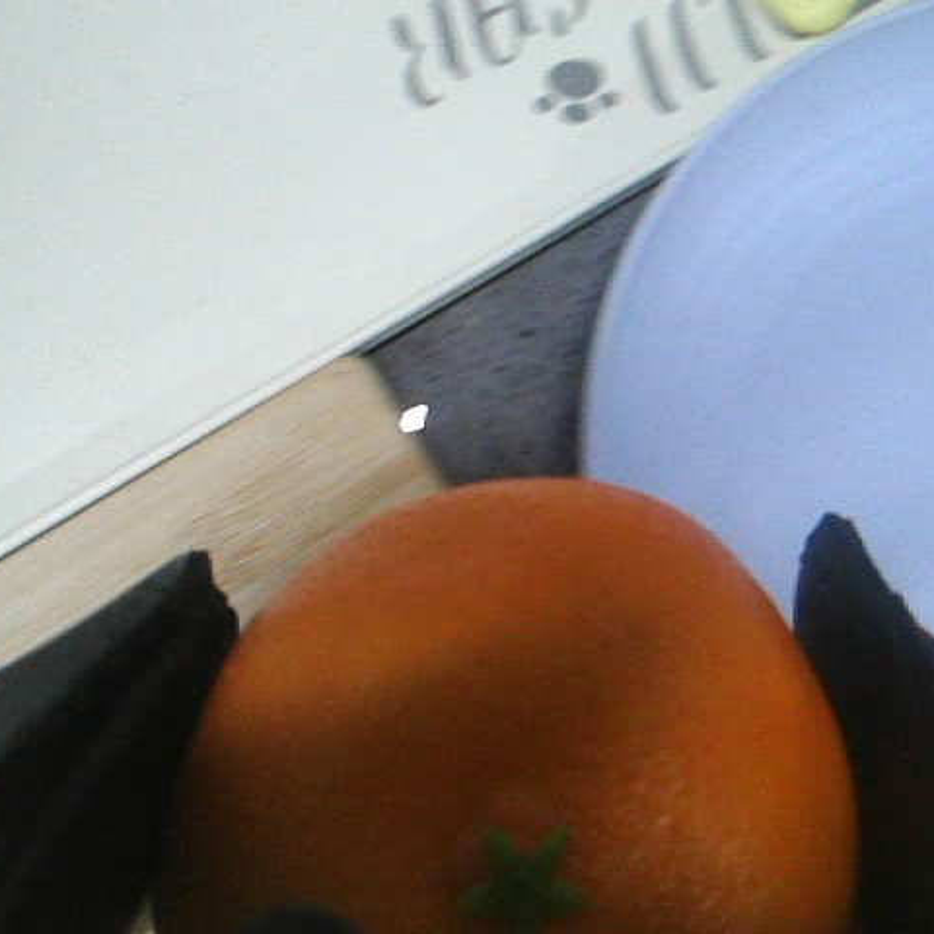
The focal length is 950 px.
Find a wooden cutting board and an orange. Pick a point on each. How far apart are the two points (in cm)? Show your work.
Wooden cutting board: pixel (312, 462), depth ≈ 20.9 cm
Orange: pixel (520, 666), depth ≈ 8.4 cm
Offset across the image ≈ 4.9 cm
Depth offset = 20.9 - 8.4 = 12.5 cm
Total distance = sqrt(offset across the image^2 + depth offset^2) = sqrt(4.9^2 + 12.5^2) = 13.4 cm
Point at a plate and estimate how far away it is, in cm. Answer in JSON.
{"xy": [878, 316], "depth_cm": 22.8}
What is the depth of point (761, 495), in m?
0.214
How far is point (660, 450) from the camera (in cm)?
21.6
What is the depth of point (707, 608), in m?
0.092
